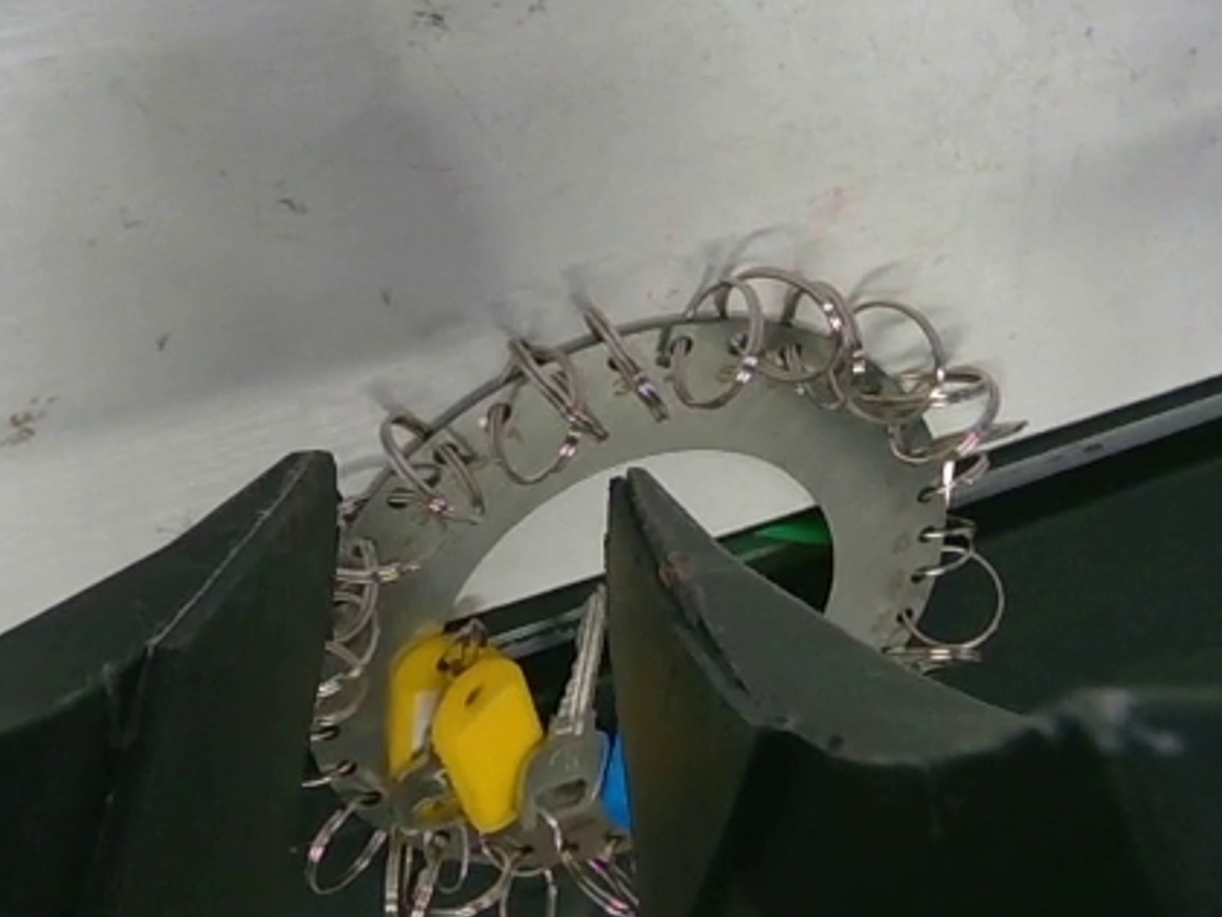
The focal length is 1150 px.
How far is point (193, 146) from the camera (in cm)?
15.7
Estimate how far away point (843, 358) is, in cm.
21.0
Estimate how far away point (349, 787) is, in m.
0.223
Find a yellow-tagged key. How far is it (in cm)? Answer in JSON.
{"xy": [489, 729], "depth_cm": 22.1}
